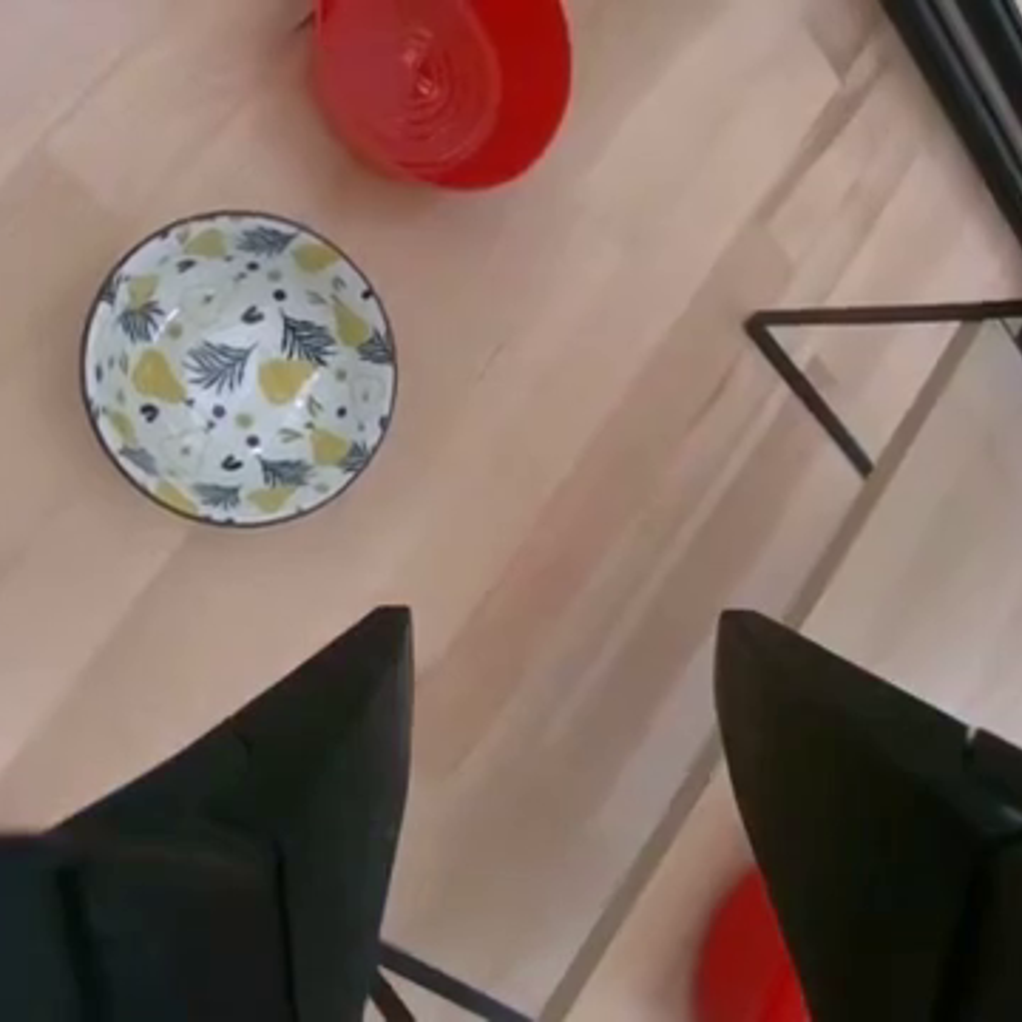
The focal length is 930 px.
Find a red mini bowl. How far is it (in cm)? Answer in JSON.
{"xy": [441, 72], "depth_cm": 42.9}
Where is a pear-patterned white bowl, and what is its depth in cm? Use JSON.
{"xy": [239, 339], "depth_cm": 39.4}
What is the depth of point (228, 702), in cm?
42.0
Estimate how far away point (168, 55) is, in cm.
37.5
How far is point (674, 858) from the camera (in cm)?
35.8
